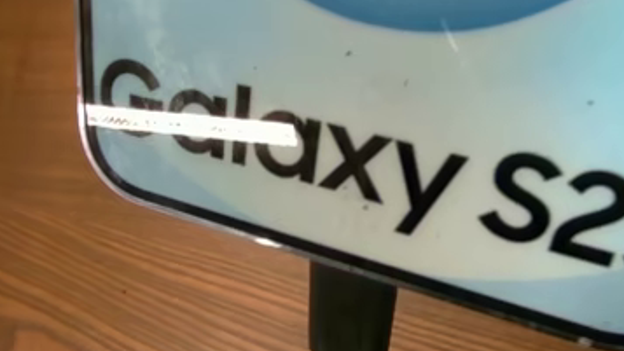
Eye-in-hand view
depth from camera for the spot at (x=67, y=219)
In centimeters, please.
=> 53.5 cm
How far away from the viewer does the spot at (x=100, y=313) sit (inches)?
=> 19.6 in
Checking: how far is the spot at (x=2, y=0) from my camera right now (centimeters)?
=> 63.9 cm
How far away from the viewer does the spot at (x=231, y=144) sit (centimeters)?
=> 6.2 cm
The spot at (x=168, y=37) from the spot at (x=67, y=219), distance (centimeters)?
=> 52.1 cm
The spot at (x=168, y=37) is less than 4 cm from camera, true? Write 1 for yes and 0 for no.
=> 0
